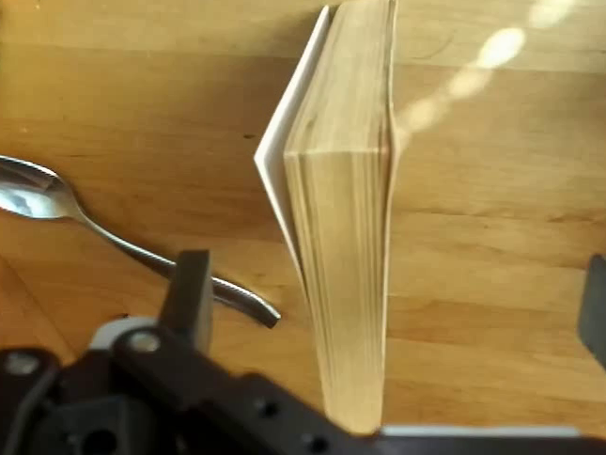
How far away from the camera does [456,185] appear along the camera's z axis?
15.01 inches

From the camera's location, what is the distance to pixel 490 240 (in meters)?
0.40

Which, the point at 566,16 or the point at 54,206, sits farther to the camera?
the point at 54,206

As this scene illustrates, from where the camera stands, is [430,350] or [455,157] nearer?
[455,157]

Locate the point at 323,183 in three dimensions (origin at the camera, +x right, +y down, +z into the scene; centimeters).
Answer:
(0.6, -1.2, 19.0)

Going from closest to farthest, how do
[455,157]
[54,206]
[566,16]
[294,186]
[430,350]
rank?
[294,186] < [566,16] < [455,157] < [54,206] < [430,350]

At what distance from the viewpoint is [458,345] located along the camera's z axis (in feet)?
1.43

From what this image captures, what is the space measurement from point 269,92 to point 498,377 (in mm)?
232

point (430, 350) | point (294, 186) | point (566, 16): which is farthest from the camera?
point (430, 350)

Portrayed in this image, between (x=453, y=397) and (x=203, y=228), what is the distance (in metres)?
0.20

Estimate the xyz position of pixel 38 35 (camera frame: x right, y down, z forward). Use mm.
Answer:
(-145, -106, 367)

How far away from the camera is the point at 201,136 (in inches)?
15.17

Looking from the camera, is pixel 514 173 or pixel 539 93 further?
pixel 514 173

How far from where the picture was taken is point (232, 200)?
15.91 inches

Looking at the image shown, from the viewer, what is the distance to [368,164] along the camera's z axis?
0.609 ft

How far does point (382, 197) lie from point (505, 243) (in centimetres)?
22.6

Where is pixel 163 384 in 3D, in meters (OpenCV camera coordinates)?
(-0.021, 0.023, 0.103)

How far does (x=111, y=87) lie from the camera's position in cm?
37.7

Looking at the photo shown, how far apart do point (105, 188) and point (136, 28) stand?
103 millimetres

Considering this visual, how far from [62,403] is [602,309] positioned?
4.46 inches

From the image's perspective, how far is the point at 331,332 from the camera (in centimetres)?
21.7

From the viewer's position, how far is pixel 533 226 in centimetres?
38.7

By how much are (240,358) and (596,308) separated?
334mm
